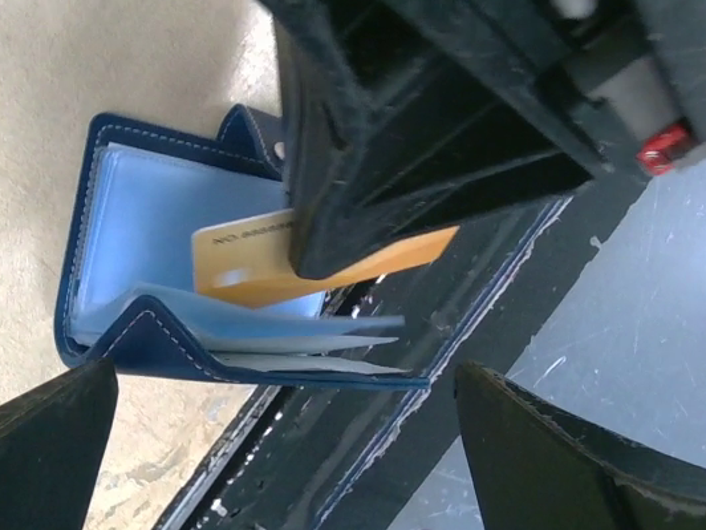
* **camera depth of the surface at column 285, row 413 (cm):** 25.7
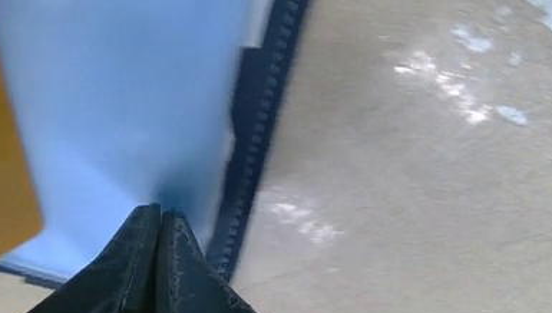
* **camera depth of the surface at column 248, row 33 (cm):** 13.8
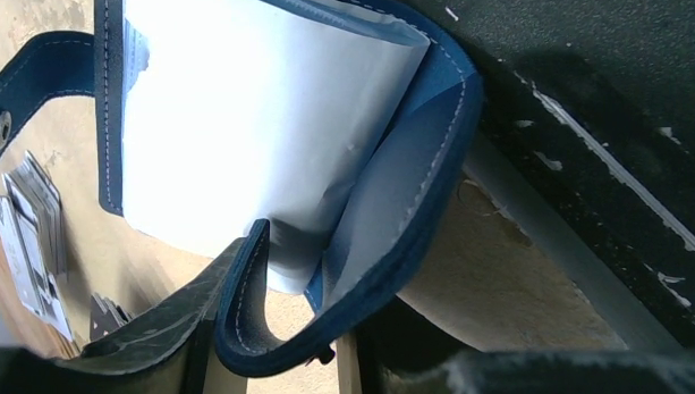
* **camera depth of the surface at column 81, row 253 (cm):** 33.6
